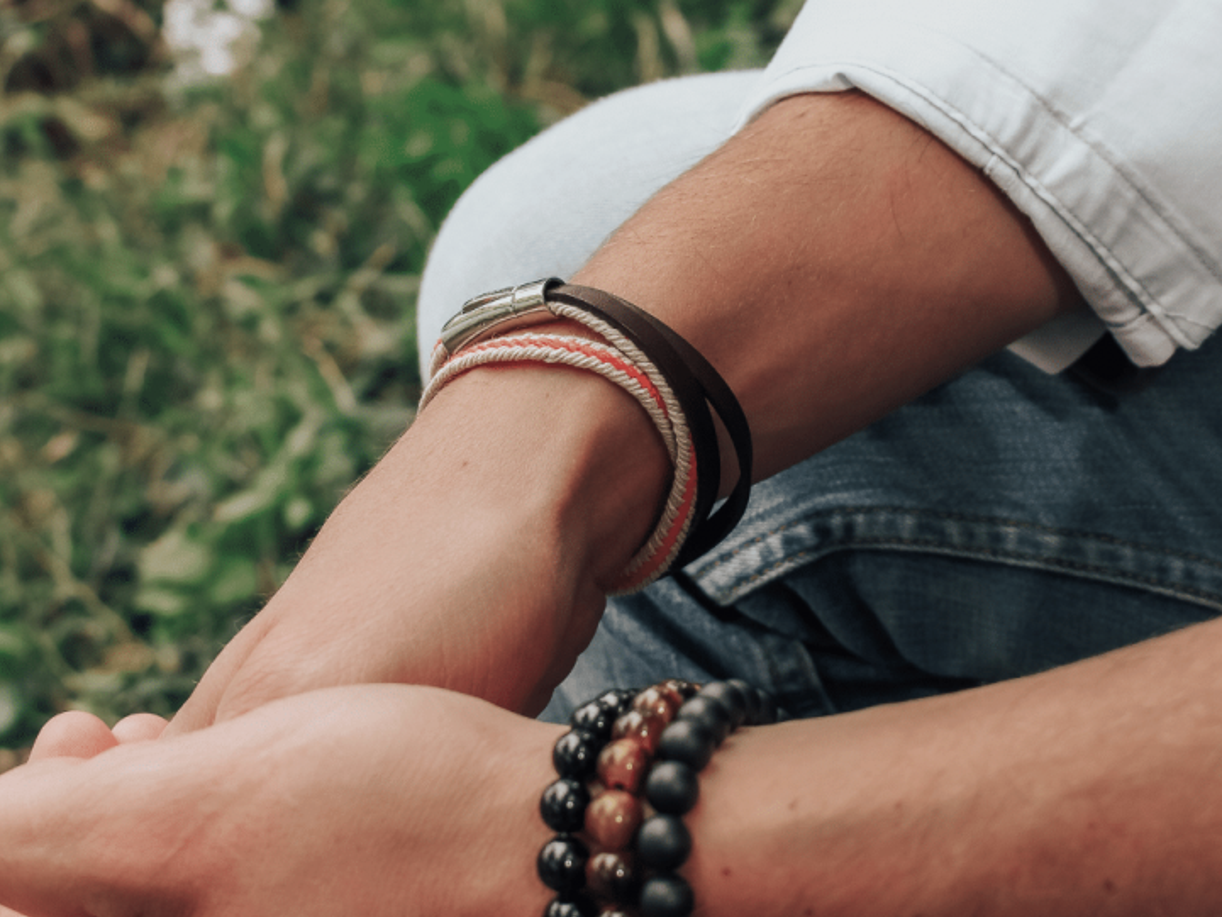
I need to know: is the stacked bracelet at (x=653, y=897) over 5 inches from the camera? Format: JSON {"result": true}
How far are the stacked bracelet at (x=653, y=897) and the metal clasp at (x=495, y=312) from each other? Answer in inches. Round it. Format: JSON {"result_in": 5}
Check whether the distance from the camera to the metal clasp at (x=495, y=312) exceeds 10 inches. Format: JSON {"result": true}
Say the depth of pixel (x=429, y=836). Answer in inches. Round it. Format: JSON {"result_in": 12}
From the camera, how far is pixel (x=275, y=911)? Answer in inches. Round it. Format: JSON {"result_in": 12}
Measure the straight-line distance from pixel (x=855, y=512) to pixel (x=275, y=911). Answer in inches. Round it. Format: JSON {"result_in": 5}
